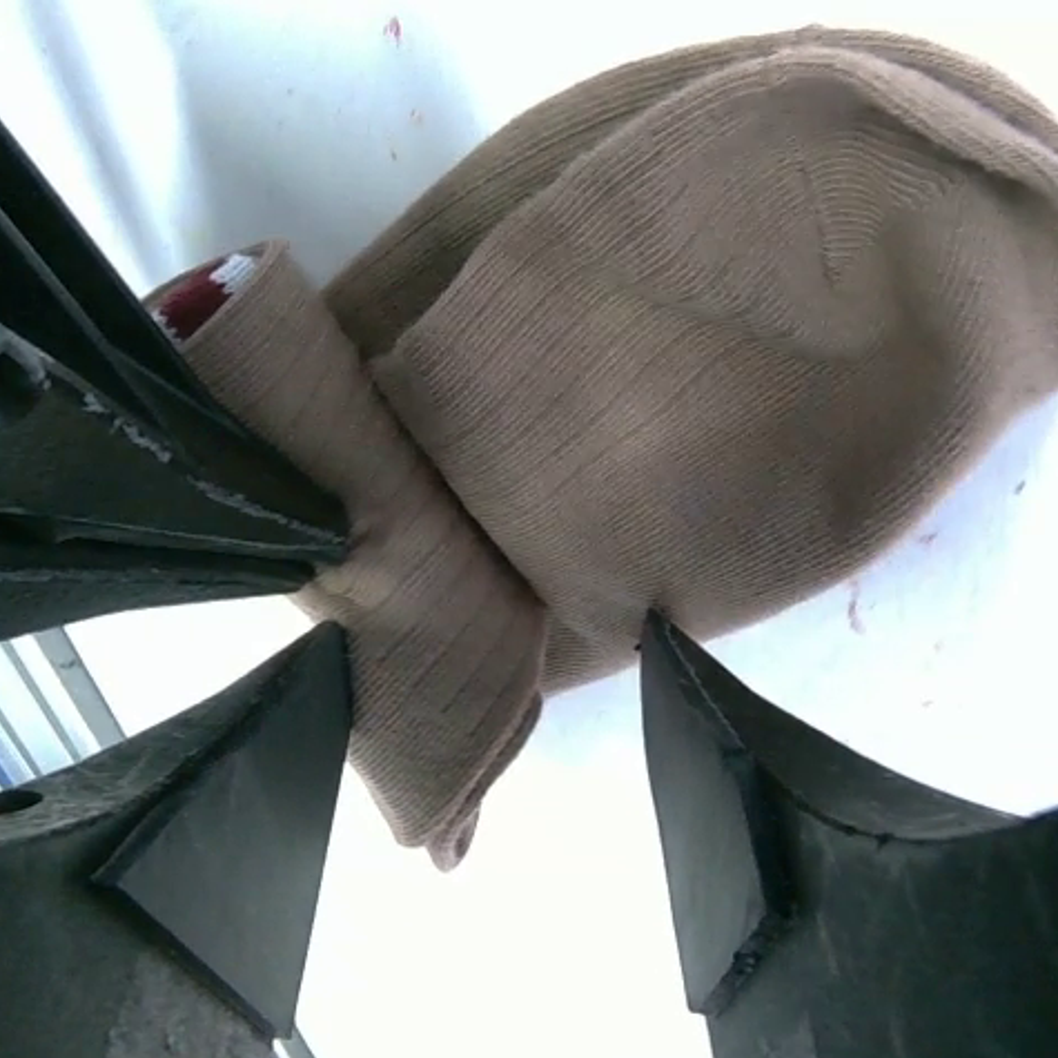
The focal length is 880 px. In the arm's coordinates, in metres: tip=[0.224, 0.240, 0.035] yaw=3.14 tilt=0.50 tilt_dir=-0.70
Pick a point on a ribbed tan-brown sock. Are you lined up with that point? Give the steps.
Ribbed tan-brown sock: pixel (700, 332)
Going straight down, the gripper lands at: (497, 639)
Error right in the picture ~ 0.028 m
Error up in the picture ~ 0.054 m
Picture right, in the arm's axes = (cos(yaw), sin(yaw)) = (cos(3.14), sin(3.14)) = (-1.000, 0.002)
Picture up, in the arm's axes = (-sin(yaw), cos(yaw)) = (-0.002, -1.000)
Move = error right * picture right + error up * picture up = 0.028 * (-1.000, 0.002) + 0.054 * (-0.002, -1.000) = (-0.028, -0.054) m
Target = tip + move = (0.224, 0.240) + (-0.028, -0.054) = (0.196, 0.186) m
Distance to move = sqrt((-0.028)**2 + (-0.054)**2) = 0.061 m
Lined up (within 0.02 m)? 0.061 >= 0.02, so no
